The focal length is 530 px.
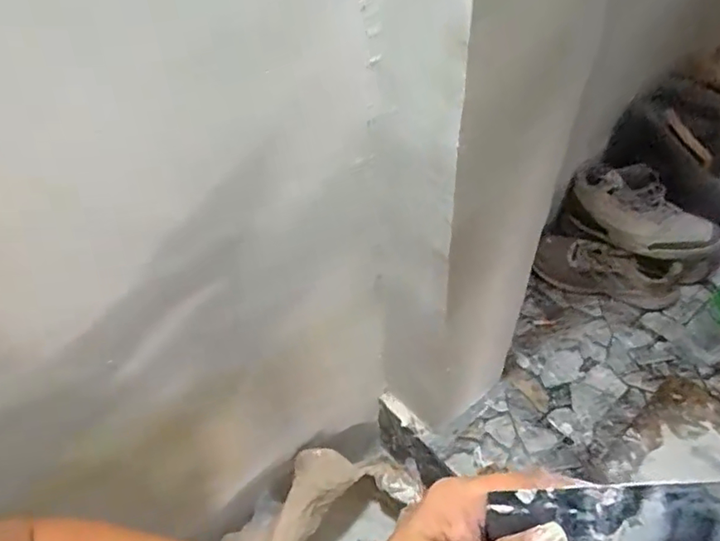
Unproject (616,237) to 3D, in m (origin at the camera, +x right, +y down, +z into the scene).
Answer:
(0.511, -0.065, 1.105)

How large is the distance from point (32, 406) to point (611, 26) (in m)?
1.22

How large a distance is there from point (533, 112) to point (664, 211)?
669mm

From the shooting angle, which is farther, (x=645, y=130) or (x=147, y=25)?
(x=645, y=130)

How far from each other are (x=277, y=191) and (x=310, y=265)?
0.428ft

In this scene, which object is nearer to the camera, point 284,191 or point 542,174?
point 284,191

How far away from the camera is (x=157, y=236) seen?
1.581 ft

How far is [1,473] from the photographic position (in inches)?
18.63

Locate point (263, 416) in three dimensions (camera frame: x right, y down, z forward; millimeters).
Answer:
(-151, 227, 818)

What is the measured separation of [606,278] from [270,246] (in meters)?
0.80

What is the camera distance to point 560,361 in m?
1.08

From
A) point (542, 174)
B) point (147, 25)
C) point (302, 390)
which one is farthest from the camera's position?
point (302, 390)

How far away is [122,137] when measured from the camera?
0.37 meters

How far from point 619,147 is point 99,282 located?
101.6 centimetres

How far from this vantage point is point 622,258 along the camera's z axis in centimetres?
110.7

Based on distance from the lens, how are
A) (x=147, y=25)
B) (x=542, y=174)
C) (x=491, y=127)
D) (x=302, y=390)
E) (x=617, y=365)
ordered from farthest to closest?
(x=617, y=365), (x=302, y=390), (x=542, y=174), (x=491, y=127), (x=147, y=25)

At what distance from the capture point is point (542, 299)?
3.795ft

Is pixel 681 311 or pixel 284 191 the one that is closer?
pixel 284 191

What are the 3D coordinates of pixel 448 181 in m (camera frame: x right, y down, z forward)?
(0.085, -0.087, 0.529)

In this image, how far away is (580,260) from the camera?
1132 millimetres

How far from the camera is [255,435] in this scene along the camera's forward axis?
83.9cm

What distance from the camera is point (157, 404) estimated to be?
0.60 meters

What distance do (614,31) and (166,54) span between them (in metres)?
1.08
